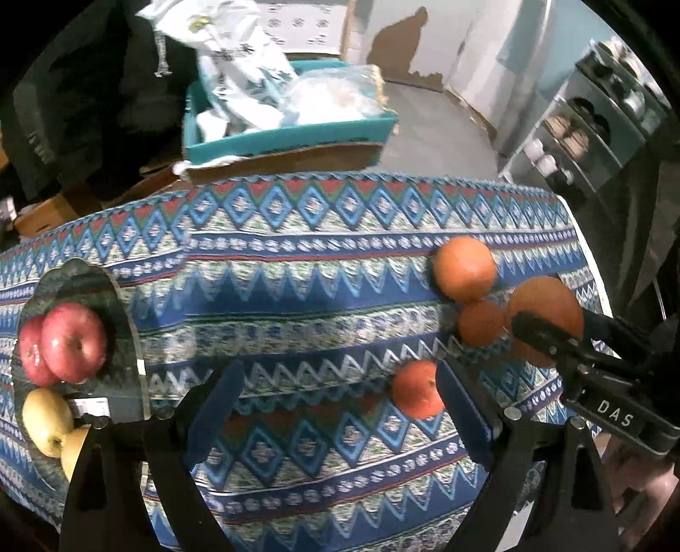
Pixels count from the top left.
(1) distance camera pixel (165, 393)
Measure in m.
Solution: The depth is 0.168 m.
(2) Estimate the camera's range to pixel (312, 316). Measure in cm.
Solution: About 21.3 cm from the camera.
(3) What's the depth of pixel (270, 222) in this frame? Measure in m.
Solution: Close to 0.232 m.
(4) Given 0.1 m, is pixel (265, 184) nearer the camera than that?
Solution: no
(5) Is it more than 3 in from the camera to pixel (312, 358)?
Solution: yes
